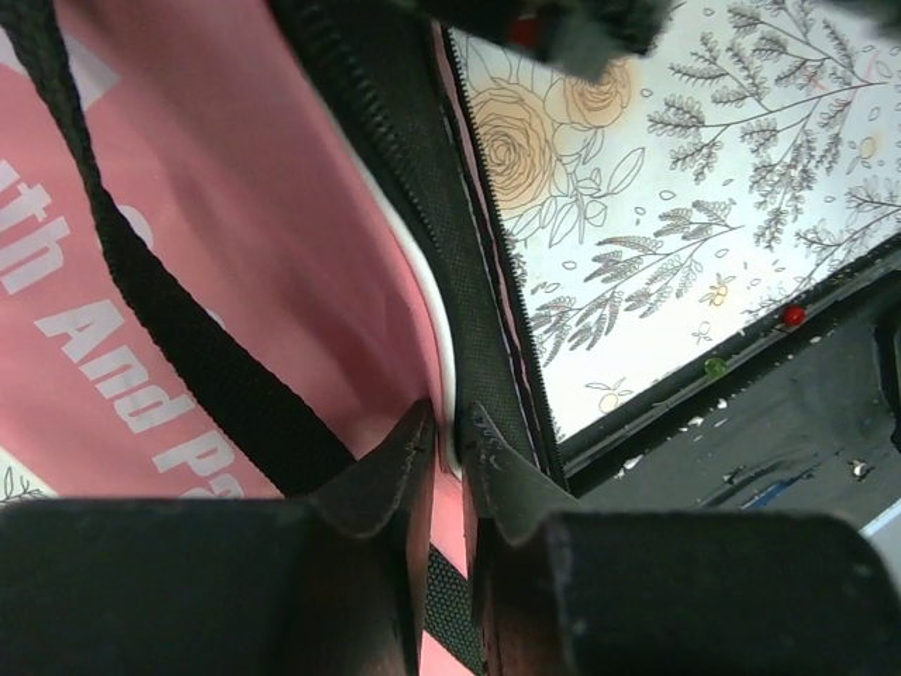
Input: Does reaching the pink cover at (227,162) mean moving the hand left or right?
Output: Left, that's it.
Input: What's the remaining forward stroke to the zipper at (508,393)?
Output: It's 20 mm.
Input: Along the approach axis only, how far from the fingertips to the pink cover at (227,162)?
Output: 32 mm or so.
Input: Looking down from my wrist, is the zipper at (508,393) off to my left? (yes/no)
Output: No.
